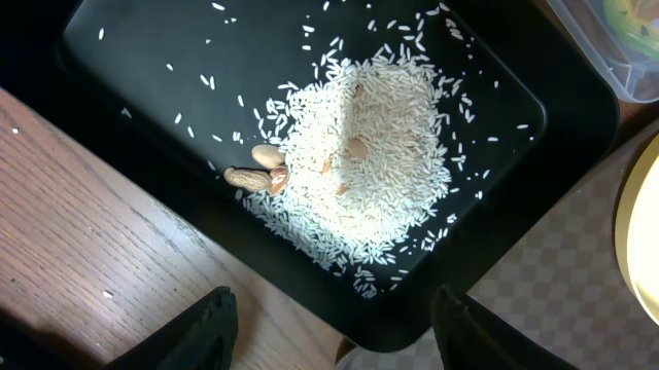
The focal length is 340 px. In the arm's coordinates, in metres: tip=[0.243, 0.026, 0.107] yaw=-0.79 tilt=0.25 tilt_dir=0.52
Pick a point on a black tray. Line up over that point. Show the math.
Black tray: at (552, 96)
Going straight down, the gripper lands at: (318, 201)
Error right in the image ≈ 0.134 m
Error up in the image ≈ 0.066 m
Image right, in the arm's axes = (cos(yaw), sin(yaw)) = (cos(-0.79), sin(-0.79)) = (0.704, -0.710)
Image up, in the arm's axes = (-sin(yaw), cos(yaw)) = (0.710, 0.704)
Move = error right × image right + error up × image up = 0.134 × (0.704, -0.710) + 0.066 × (0.710, 0.704) = (0.141, -0.049) m
New position = tip + move = (0.243, 0.026) + (0.141, -0.049) = (0.384, -0.023) m
Distance to move = √(0.141² + (-0.049)²) = 0.149 m
Lined up already (within 0.02 m)? 0.149 ≥ 0.02, so no
